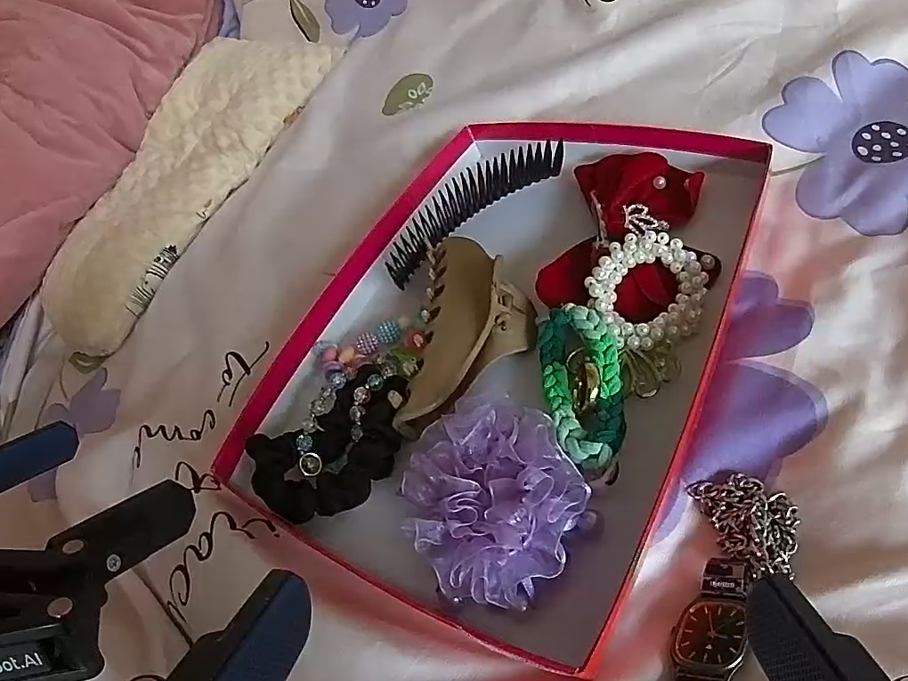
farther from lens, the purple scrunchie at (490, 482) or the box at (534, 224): the box
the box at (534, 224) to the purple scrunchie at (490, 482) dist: 17.4 cm
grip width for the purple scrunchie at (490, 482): 6.7 cm
